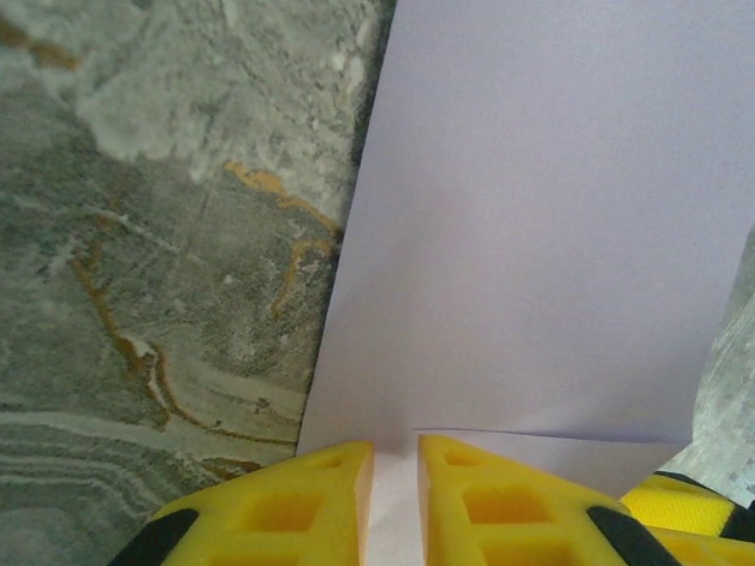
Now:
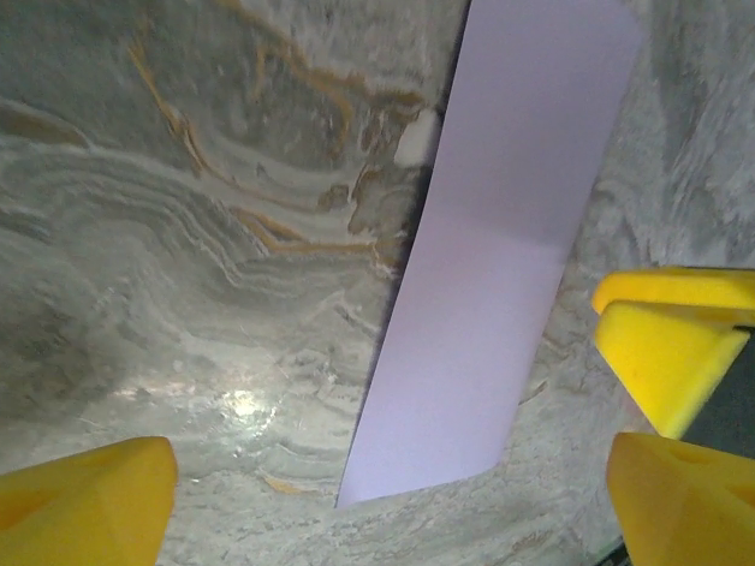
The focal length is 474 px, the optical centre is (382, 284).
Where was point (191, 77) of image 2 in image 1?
[178, 293]
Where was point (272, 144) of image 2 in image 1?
[286, 371]
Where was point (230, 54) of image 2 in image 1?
[248, 257]
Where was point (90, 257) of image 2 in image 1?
out of view
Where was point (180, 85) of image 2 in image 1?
[157, 306]
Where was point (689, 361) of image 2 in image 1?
out of view
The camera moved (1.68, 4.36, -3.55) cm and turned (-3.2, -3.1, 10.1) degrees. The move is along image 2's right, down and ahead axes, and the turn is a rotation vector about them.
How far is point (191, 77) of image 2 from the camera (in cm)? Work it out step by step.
Match in image 1: (178, 293)
Lens distortion: small
With the camera's turn undone = (178, 293) rotated by (3.2, 3.1, -10.1) degrees = (210, 299)
Shift in y = 299 - 77 = 222 px
Pixels from centre = 299 - 284 = 15 px
Depth = (focal length * move down - pixels from centre * move ahead) / shift = (474 * 4.36 - 15 * (-3.55)) / 222 = (2066.64 - (-53.25)) / 222 = 2119.89 / 222 = 9.5 cm
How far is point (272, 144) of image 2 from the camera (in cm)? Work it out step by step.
Match in image 1: (286, 371)
Lens distortion: small
With the camera's turn undone = (286, 371) rotated by (3.2, 3.1, -10.1) degrees = (327, 356)
Shift in y = 356 - 144 = 212 px
Pixels from centre = 356 - 284 = 72 px
Depth = (focal length * move down - pixels from centre * move ahead) / shift = (474 * 4.36 - 72 * (-3.55)) / 212 = (2066.64 - (-255.6)) / 212 = 2322.24 / 212 = 11.0 cm
